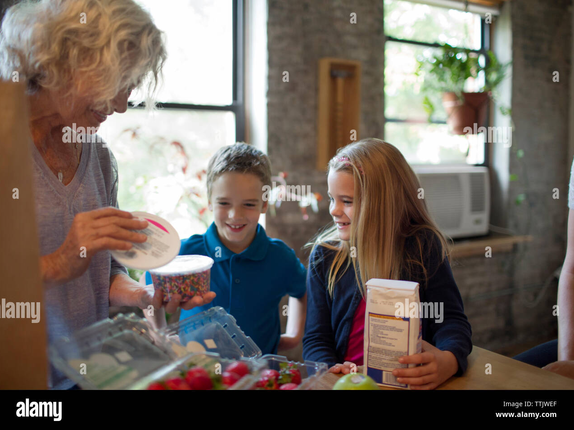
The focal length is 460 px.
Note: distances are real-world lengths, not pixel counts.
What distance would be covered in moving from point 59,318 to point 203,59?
6.27 ft

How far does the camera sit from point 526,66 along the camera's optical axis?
144 inches

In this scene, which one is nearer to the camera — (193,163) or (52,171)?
(52,171)

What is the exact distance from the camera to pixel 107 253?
128cm

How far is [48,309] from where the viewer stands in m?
1.10

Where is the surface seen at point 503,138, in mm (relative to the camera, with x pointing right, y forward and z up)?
(1721, 3682, 609)

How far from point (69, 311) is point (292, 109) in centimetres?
186

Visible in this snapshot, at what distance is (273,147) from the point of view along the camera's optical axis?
2650mm

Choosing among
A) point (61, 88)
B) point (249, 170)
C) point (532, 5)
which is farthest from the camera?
point (532, 5)

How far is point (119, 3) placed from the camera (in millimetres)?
1019

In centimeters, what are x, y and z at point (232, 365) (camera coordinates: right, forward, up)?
(-10, 87, -28)

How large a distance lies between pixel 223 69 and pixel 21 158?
7.21ft

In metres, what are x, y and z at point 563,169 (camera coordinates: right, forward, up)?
(2.37, 3.97, 0.39)

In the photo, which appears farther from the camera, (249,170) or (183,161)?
(183,161)

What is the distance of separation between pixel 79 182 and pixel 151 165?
1.37 m

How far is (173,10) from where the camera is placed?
2.54 m

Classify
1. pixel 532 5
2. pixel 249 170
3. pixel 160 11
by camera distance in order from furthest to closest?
1. pixel 532 5
2. pixel 160 11
3. pixel 249 170

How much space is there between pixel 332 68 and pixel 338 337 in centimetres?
178

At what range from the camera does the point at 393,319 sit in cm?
98

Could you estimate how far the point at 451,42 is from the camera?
3484mm

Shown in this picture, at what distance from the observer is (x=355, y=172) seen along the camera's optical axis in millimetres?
1480

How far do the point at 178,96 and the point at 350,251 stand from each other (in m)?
1.57

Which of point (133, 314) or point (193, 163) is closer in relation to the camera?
point (133, 314)
